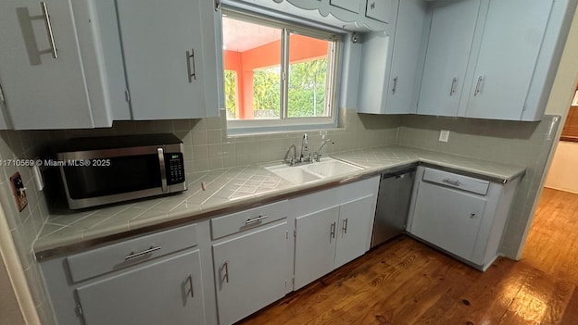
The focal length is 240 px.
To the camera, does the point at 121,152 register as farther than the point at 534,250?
No

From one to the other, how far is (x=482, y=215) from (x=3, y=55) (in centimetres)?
296

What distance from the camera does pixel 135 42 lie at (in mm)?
1092

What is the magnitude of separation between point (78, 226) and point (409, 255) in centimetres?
255

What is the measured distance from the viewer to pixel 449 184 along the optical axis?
2.15m

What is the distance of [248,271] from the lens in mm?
1460

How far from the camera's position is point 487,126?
2289mm

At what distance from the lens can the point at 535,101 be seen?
1829 mm

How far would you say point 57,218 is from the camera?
1052 millimetres

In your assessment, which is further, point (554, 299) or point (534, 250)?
point (534, 250)

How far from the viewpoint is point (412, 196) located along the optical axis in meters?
2.44

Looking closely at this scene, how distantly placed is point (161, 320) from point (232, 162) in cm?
105

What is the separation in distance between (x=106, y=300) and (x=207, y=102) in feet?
3.47

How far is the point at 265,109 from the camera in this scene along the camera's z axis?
2.11 meters

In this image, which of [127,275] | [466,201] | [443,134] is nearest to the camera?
[127,275]

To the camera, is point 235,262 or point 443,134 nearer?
point 235,262

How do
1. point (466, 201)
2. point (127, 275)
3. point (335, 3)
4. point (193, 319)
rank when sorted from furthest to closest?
point (466, 201) > point (335, 3) > point (193, 319) > point (127, 275)

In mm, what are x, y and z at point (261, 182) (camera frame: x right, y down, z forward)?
(-181, 133, 1556)

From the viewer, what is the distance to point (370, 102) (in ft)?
7.78

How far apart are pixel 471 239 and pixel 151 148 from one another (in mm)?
2578

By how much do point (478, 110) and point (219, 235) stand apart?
237 cm

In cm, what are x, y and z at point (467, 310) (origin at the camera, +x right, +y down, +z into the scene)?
(129, 108, 173)

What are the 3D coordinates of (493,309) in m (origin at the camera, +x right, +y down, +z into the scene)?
(1.49, 1.07, 1.73)
